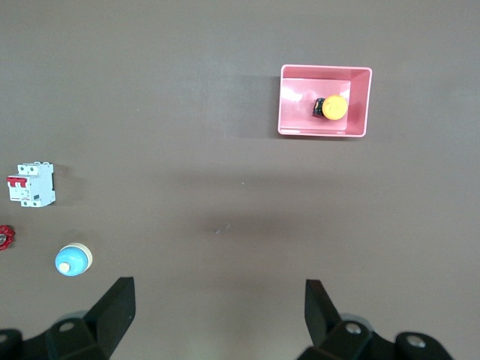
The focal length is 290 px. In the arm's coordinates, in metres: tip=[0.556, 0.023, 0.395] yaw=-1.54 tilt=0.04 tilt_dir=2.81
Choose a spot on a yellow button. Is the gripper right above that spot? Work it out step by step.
Yellow button: at (334, 108)
Where the gripper would land: (237, 179)
Error right in the picture ≈ 0.155 m
Error up in the picture ≈ 0.124 m
Picture right, in the arm's axes = (cos(yaw), sin(yaw)) = (cos(-1.54), sin(-1.54)) = (0.031, -1.000)
Picture up, in the arm's axes = (-sin(yaw), cos(yaw)) = (1.000, 0.031)
Move = error right × picture right + error up × picture up = 0.155 × (0.031, -1.000) + 0.124 × (1.000, 0.031) = (0.129, -0.151) m
New position = tip + move = (0.556, 0.023) + (0.129, -0.151) = (0.685, -0.128) m
Length of the move = √(0.129² + (-0.151)²) = 0.199 m
Lined up (within 0.02 m)? 0.199 ≥ 0.02, so no
